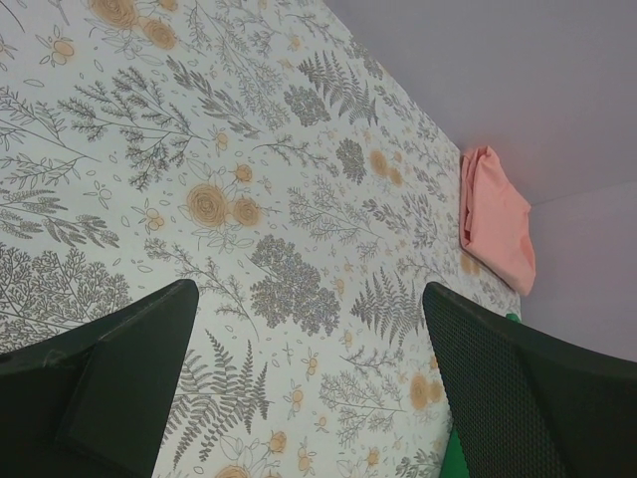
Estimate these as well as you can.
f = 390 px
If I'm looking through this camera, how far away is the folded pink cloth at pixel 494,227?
28.5 in
